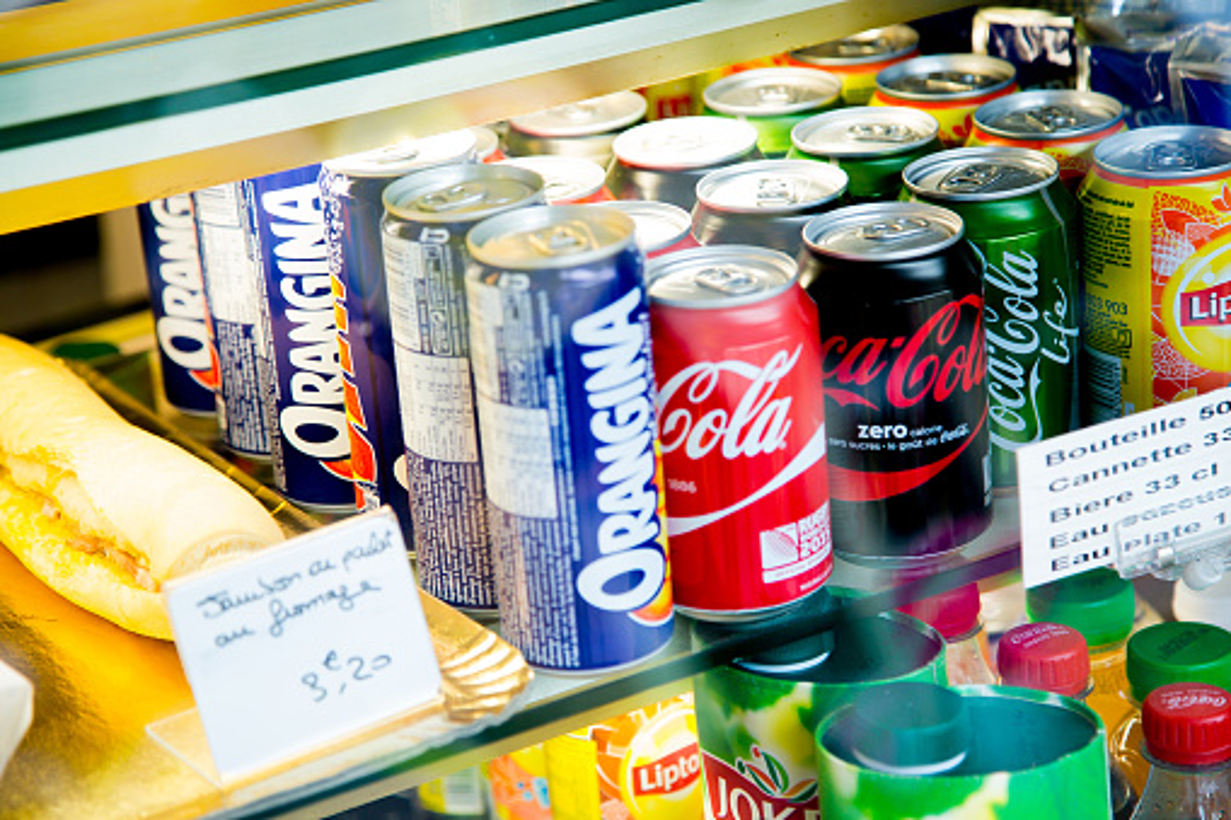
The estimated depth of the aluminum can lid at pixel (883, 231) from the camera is 825 millimeters.
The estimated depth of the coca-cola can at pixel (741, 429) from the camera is 773 millimeters.
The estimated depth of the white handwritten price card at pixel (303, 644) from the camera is 736 millimeters.
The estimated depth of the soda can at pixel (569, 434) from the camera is 736 millimeters.
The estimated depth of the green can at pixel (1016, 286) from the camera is 852 millimeters.
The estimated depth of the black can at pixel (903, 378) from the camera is 801 millimeters.
